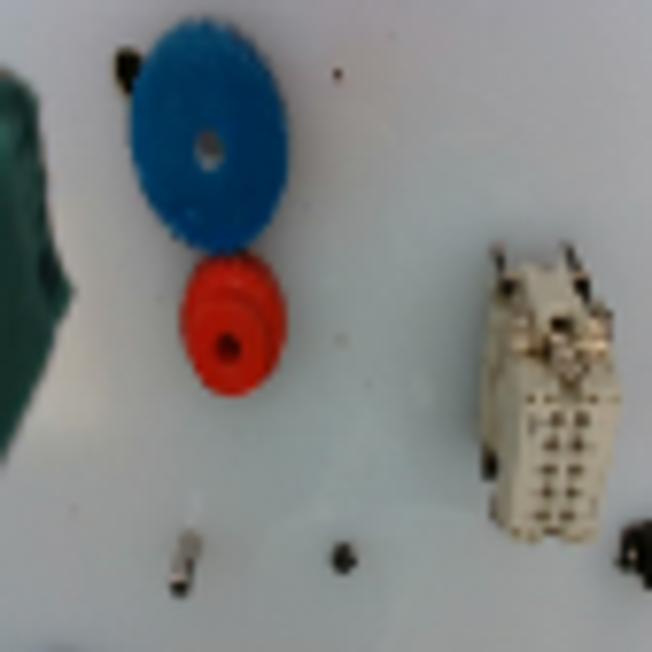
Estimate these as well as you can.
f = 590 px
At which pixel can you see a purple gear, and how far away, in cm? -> No purple gear in this image.
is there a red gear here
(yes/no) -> Yes.
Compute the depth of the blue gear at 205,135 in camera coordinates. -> 25.3 centimeters.
